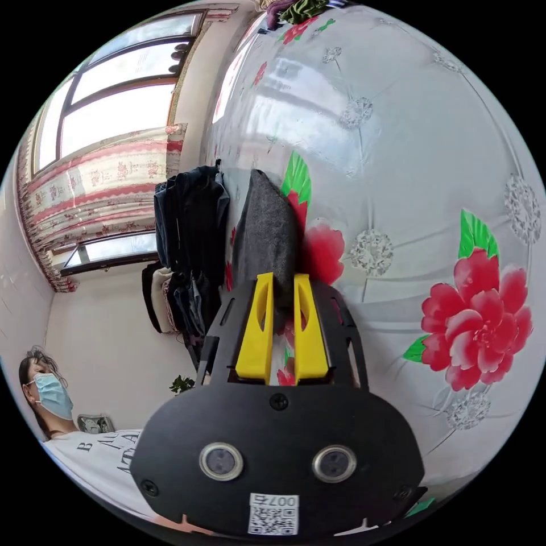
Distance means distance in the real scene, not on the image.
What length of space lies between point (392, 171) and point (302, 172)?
0.359ft

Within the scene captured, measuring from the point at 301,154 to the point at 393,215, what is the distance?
0.136m

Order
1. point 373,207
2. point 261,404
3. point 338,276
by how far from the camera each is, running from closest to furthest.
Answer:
point 261,404
point 373,207
point 338,276

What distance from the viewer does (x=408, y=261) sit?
84 mm

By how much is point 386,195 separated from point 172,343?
6.860 ft

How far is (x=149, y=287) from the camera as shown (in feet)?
2.429

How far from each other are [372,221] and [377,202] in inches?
0.61

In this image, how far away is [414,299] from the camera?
0.082m

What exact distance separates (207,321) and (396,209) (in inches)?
38.59

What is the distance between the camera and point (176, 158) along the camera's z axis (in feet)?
4.109

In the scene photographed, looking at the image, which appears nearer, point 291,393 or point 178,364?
point 291,393

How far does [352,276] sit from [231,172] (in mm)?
517

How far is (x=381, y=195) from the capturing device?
0.300ft

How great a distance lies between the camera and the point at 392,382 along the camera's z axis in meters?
0.092

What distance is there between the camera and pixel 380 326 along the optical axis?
0.348 ft

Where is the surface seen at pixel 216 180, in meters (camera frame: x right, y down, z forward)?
(-0.220, -0.377, 0.528)

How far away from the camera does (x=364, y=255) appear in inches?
4.50

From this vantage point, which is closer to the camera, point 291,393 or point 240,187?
point 291,393

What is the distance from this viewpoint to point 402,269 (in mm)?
88

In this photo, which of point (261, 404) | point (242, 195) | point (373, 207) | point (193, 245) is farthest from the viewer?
point (193, 245)

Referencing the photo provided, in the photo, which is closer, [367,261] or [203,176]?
[367,261]

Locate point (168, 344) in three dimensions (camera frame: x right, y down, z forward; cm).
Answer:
(-122.4, 77.3, 152.7)

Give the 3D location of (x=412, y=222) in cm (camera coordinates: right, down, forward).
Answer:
(9.0, -3.6, 7.6)
